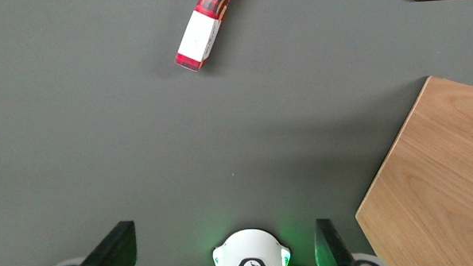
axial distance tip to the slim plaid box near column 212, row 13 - 36.1 centimeters.
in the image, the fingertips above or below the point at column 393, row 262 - Above.
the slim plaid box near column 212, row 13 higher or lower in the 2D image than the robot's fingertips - Higher.
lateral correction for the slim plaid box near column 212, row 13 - Left by 3.9 centimeters.
